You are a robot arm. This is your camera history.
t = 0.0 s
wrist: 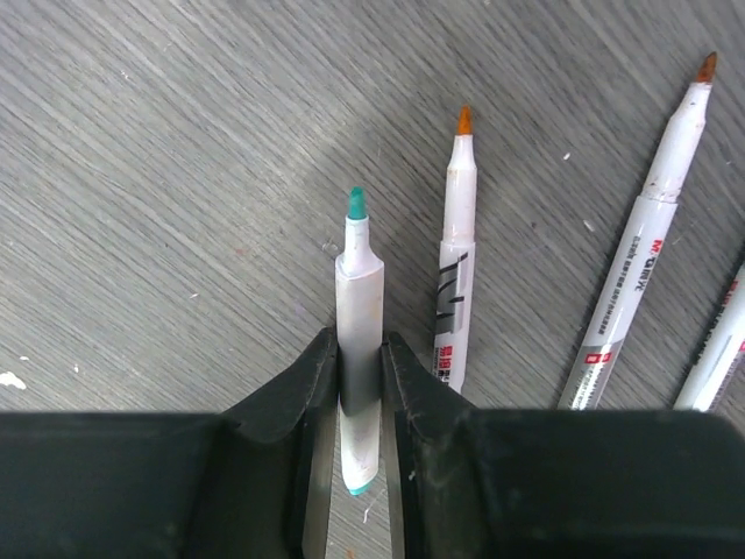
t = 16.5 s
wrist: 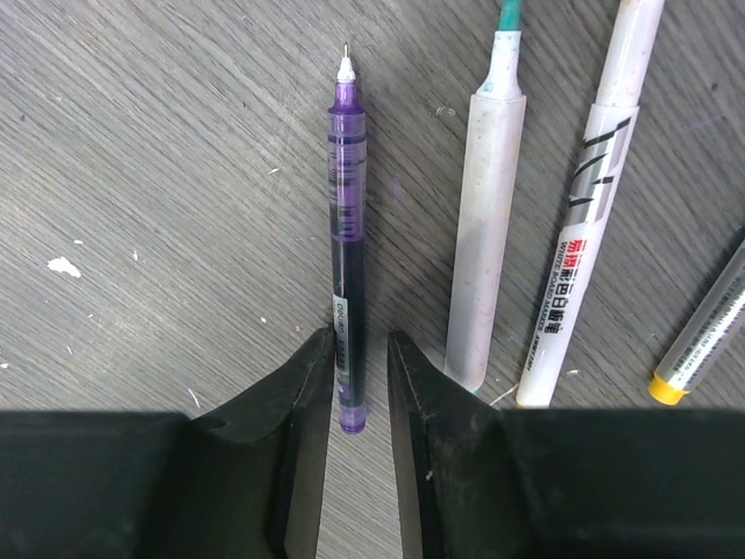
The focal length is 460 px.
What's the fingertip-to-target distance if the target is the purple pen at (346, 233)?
4.2 centimeters
